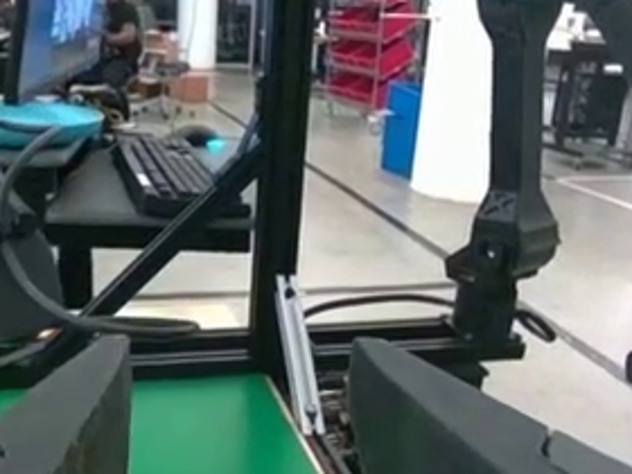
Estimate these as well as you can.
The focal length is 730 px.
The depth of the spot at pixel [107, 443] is 3.1 inches.
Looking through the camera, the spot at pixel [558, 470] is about 2.8 inches away.
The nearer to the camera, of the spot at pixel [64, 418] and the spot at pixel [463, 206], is the spot at pixel [64, 418].
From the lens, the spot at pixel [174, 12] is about 198.4 inches away.
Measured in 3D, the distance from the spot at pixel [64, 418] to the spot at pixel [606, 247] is 179.5 inches.
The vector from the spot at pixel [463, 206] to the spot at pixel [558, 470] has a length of 185.6 inches.
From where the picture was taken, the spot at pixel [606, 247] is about 171.3 inches away.
